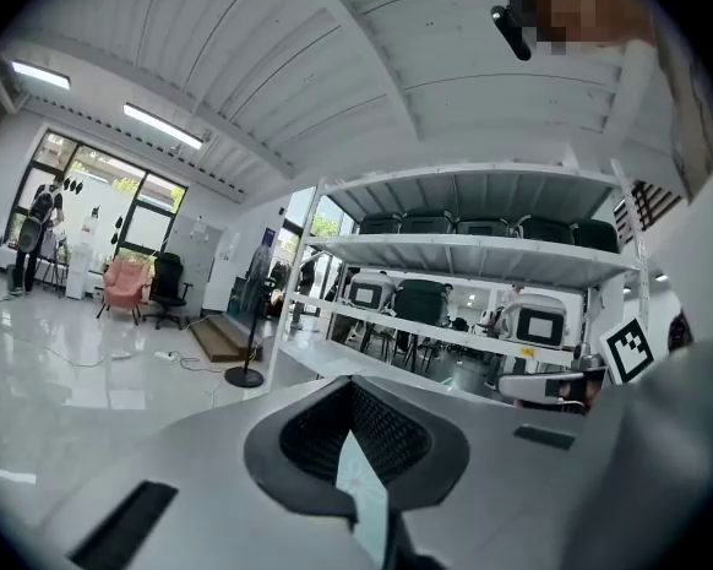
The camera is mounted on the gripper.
**Question:** Would pixel (268, 121) be farther from the viewpoint than pixel (255, 156)? Yes or no?
**Answer:** No.

**Question:** Which object lies further away from the lens, pixel (217, 195) or pixel (450, 336)?
**Answer:** Pixel (217, 195).

**Question:** Who is nearer to the camera, pixel (316, 239) or pixel (266, 367)?
**Answer:** Pixel (316, 239).

**Question:** How far is pixel (420, 261) from me, looking through this camera in m? A rough figure will do.
**Answer:** About 1.2 meters.

**Question:** Compute the norm of the vector from pixel (268, 121) to pixel (217, 195). I need it in m. A rough figure will do.
**Answer:** About 2.3 meters.

**Question:** If you measured straight from pixel (266, 367) to pixel (450, 336) with a ruler, what would you get in m? A rough figure will do.
**Answer:** About 2.2 meters.

**Question:** What is the Euclidean distance between pixel (420, 261) and pixel (316, 239) in m? A rough figure will do.
**Answer:** About 0.7 meters.

